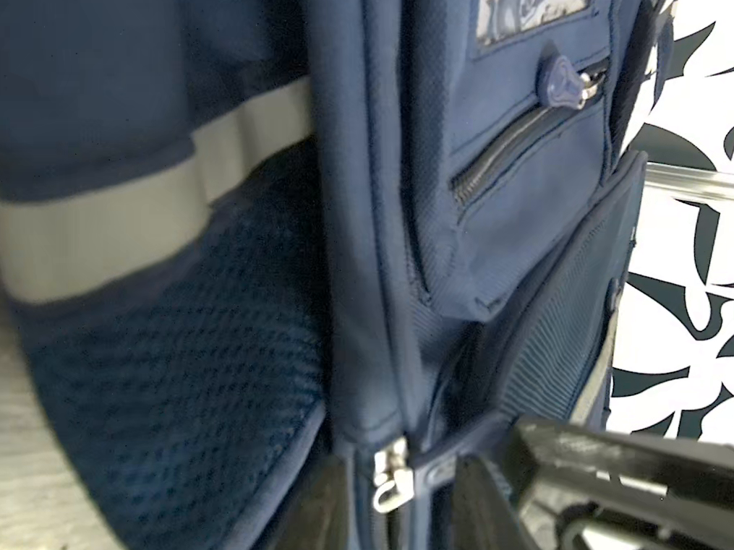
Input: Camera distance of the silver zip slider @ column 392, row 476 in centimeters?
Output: 11.5 cm
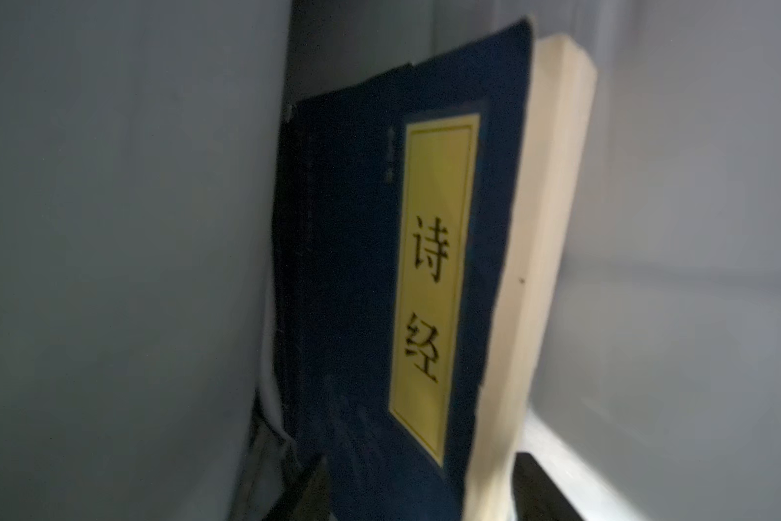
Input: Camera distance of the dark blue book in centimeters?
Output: 11.9 cm
